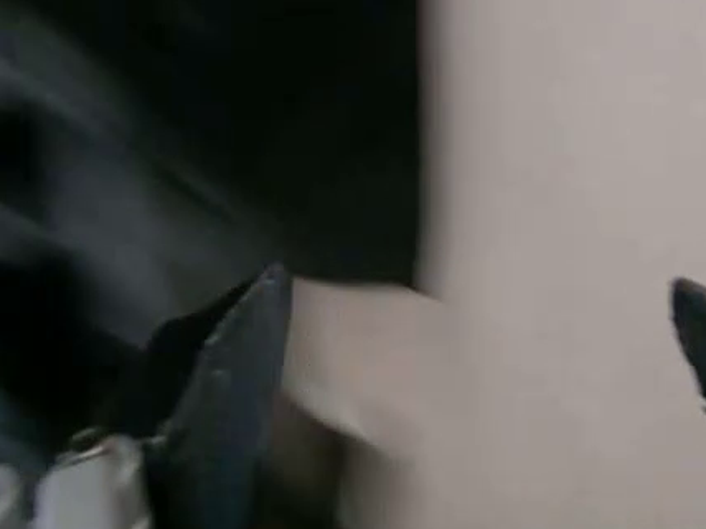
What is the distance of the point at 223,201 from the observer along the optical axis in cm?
36.5

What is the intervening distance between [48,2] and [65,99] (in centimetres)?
4.2

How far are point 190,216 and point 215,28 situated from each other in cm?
9.7

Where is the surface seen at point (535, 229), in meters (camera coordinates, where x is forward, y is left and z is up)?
(0.372, -0.130, 0.018)

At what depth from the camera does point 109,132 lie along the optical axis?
360 millimetres

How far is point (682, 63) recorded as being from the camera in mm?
320

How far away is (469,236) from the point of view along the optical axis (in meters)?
0.38

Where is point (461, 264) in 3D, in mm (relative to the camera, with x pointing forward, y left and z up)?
(388, -79, 0)

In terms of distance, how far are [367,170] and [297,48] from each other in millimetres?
65

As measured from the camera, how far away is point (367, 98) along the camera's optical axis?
0.31 metres

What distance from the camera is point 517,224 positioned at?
1.221 ft

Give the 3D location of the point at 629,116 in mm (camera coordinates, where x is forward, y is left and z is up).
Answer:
(335, -180, 73)

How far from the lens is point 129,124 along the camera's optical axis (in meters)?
0.36

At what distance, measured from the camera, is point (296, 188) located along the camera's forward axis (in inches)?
13.65

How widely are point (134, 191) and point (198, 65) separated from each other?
8.2 centimetres

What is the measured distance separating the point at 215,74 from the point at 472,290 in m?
0.21

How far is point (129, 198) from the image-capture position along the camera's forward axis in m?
0.37

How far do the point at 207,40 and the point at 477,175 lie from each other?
182 mm
